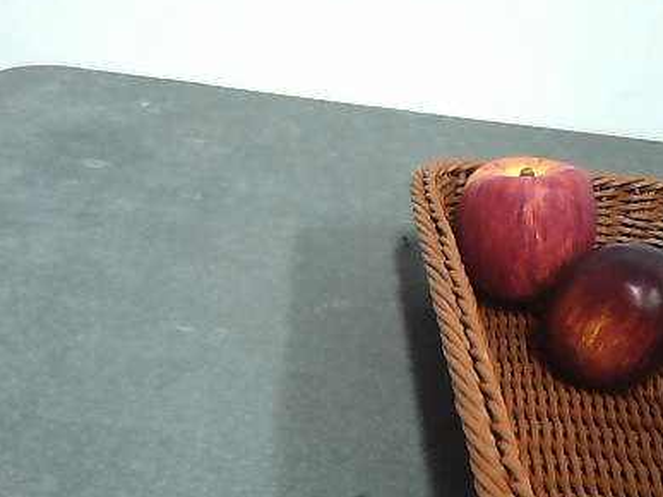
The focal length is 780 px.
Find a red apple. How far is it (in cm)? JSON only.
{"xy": [528, 225], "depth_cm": 36.5}
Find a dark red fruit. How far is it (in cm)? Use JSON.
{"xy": [614, 314], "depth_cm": 32.2}
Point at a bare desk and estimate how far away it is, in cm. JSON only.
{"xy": [53, 371], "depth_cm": 33.0}
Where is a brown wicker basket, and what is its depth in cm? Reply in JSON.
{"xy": [499, 439], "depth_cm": 23.4}
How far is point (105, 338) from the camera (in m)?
0.35
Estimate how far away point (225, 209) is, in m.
0.48
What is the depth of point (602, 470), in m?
0.30
